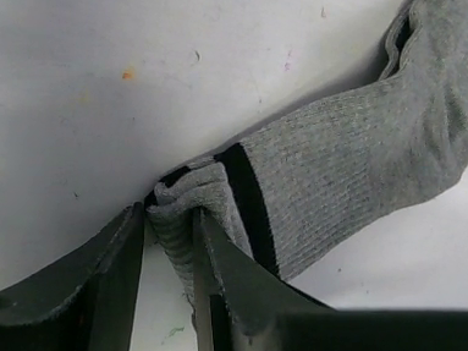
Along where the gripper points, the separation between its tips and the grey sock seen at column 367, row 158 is 0.041 m.
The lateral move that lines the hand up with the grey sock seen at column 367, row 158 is 0.079 m to the right.
